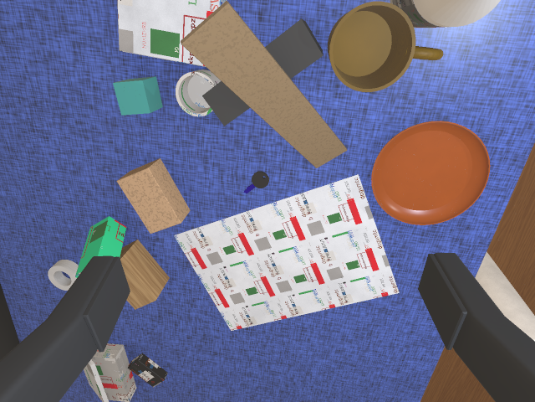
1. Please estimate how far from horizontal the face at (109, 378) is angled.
approx. 0 deg
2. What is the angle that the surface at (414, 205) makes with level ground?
approx. 1 deg
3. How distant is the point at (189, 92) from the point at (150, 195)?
approx. 148 millimeters
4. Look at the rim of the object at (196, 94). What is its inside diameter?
approx. 44 millimeters
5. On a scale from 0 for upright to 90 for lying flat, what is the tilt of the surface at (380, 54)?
approx. 90 deg
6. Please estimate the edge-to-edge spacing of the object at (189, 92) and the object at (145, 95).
approx. 35 millimeters
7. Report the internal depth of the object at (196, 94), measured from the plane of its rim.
approx. 31 millimeters
